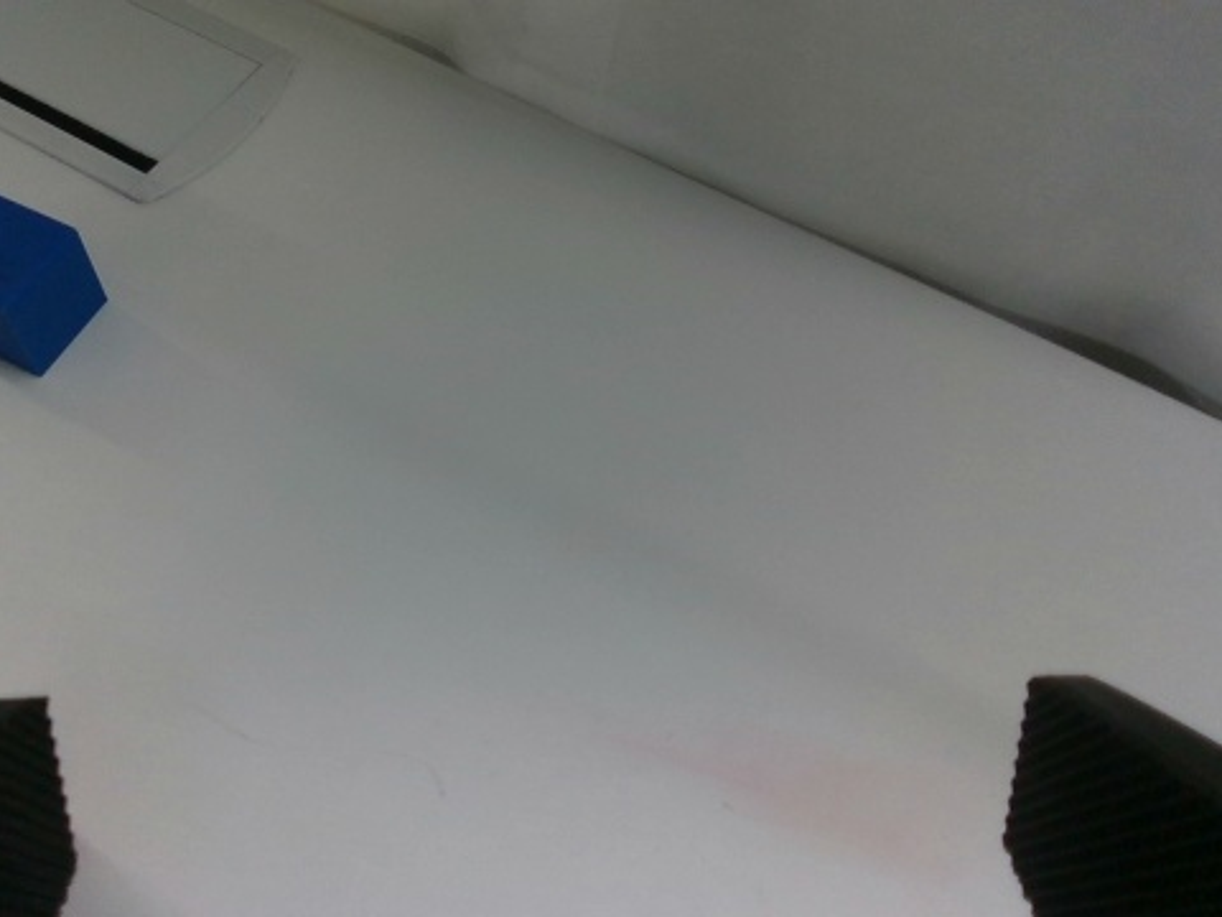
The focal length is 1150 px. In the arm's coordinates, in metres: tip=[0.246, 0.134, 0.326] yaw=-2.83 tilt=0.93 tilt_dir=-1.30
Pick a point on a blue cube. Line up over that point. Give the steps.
Blue cube: pixel (3, 268)
Going straight down, the gripper lands: below the image
Offset right in the image ≈ -0.204 m
Offset up in the image ≈ 0.296 m
Image right, in the arm's axes = (cos(yaw), sin(yaw)) = (cos(-2.83), sin(-2.83)) = (-0.952, -0.307)
Image up, in the arm's axes = (-sin(yaw), cos(yaw)) = (0.307, -0.952)
Move = offset right × image right + offset up × image up = -0.204 × (-0.952, -0.307) + 0.296 × (0.307, -0.952) = (0.285, -0.219) m
Target = tip + move = (0.246, 0.134) + (0.285, -0.219) = (0.531, -0.085) m
Distance to move = √(0.285² + (-0.219)²) = 0.359 m
Lined up before the move (within 0.02 m)? 0.359 ≥ 0.02, so no
